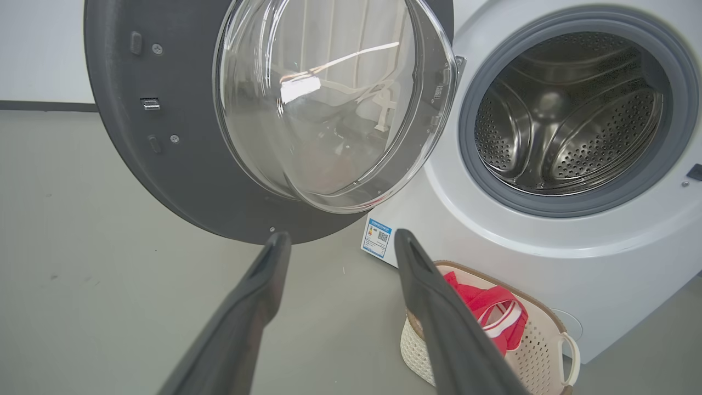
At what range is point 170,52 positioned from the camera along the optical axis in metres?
0.216

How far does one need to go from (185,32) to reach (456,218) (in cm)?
53.6

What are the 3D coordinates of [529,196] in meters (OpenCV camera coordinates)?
(0.338, 0.012, 0.502)

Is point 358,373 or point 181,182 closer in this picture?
point 181,182

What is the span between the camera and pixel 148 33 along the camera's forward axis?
0.204 metres

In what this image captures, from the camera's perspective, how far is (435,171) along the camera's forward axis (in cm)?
56.2

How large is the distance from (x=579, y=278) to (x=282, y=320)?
0.584 metres

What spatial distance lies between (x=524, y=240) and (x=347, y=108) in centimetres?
44.4

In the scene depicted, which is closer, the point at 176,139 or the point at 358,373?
the point at 176,139

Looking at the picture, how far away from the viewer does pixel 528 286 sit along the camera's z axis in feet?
1.763

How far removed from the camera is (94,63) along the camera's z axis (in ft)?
0.651

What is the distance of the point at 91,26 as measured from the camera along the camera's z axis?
0.187m

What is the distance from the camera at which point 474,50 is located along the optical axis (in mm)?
445

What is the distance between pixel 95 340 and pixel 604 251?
3.094ft

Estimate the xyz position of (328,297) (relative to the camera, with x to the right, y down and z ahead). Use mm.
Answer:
(-54, 251, 628)

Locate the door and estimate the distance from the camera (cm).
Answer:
[181, 165], 26.2 cm

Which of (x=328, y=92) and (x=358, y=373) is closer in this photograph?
(x=328, y=92)

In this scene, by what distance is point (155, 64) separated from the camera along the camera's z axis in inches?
8.45
